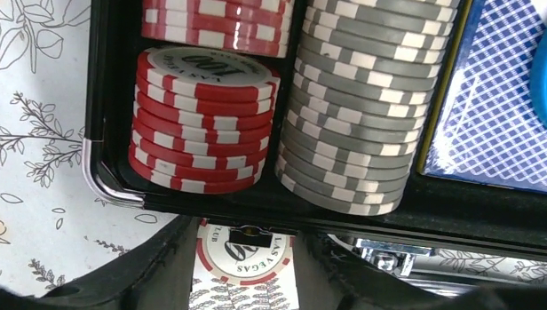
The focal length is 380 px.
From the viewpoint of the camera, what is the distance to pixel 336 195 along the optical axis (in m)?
0.102

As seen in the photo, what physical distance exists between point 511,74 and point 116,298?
0.123 meters

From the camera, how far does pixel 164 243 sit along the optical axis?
0.103 meters

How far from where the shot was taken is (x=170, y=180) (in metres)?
0.096

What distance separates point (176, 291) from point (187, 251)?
21 mm

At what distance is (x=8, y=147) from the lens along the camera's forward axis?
0.437 feet

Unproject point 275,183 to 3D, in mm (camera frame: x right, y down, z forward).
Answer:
(0, 9, 124)

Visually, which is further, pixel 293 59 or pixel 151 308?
pixel 293 59

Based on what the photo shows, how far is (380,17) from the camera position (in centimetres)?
9.3

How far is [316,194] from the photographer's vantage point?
0.337ft

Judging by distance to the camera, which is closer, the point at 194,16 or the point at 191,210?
the point at 194,16

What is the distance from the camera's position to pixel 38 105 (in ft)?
0.431

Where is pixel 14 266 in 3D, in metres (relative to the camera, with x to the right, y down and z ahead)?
(-0.105, 0.045, 0.144)

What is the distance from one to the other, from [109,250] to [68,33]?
3.27 inches

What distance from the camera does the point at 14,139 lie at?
0.436 ft

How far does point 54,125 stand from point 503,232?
6.39 inches

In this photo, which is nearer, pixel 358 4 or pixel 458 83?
pixel 358 4

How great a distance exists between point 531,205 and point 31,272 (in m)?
0.189

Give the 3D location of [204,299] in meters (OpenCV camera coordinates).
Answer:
(-0.030, 0.062, 0.158)

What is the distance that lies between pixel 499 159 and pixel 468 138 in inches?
0.53

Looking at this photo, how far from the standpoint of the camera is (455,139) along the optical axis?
0.123 m
